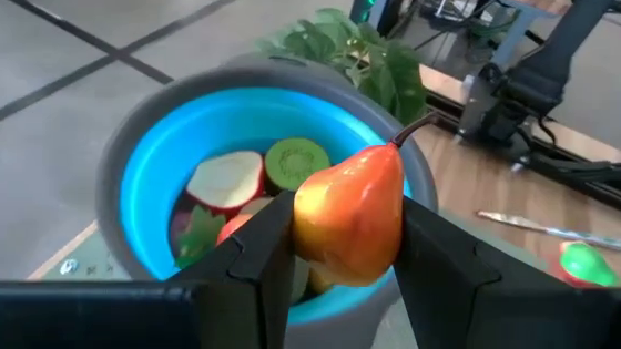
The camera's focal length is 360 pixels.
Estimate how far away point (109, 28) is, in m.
2.147
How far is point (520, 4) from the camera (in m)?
1.376
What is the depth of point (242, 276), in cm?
6.0
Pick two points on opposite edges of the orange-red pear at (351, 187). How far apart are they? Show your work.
True span: about 2.5 cm
Endpoints: (311, 176), (402, 203)
Span in pixels = sqrt((402 - 311)^2 + (203 - 176)^2) = 95 px
